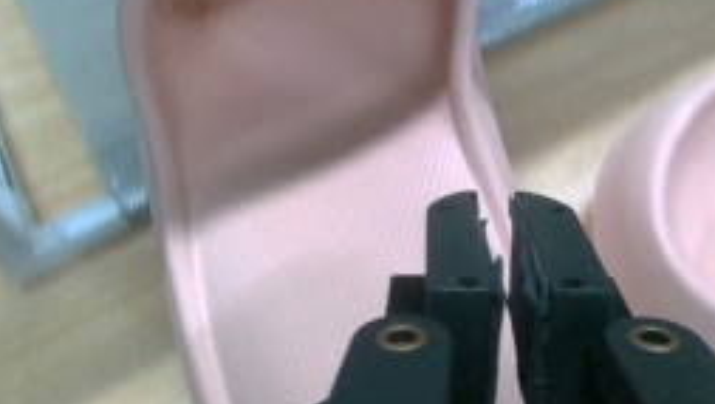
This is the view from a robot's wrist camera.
(1) Would you say the spot at pixel [49, 94] sits under 10 centimetres away from the camera?
Solution: nope
(2) Is the spot at pixel [363, 371] more remote from the camera than the spot at pixel [476, 173]?
Solution: nope
(3) For this image, is the spot at pixel [258, 264] less than 20 centimetres away from the camera?
Solution: yep
(4) Give me the depth of the spot at pixel [176, 218]. Round it. Write numbers in words.
Solution: seventeen centimetres
(5) i need the depth for the spot at pixel [623, 266]
Round it. Write numbers in words.
Solution: fourteen centimetres
(6) I'd like the distance from the camera to the spot at pixel [645, 343]. Round it. Write numbers in words.
Solution: seven centimetres
